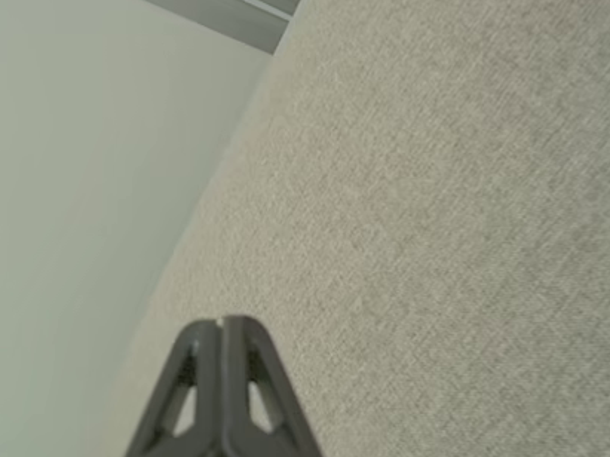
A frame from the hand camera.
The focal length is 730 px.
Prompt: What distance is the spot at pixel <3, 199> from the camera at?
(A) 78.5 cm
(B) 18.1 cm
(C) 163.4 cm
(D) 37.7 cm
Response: (A)

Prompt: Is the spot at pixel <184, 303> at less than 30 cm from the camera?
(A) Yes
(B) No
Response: (B)

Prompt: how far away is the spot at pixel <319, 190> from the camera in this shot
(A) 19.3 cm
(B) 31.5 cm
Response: (B)

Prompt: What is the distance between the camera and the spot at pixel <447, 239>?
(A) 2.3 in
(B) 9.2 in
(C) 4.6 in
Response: (B)

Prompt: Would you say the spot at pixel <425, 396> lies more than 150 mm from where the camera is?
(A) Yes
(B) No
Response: (A)

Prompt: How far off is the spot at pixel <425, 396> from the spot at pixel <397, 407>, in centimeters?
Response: 1.2 cm.

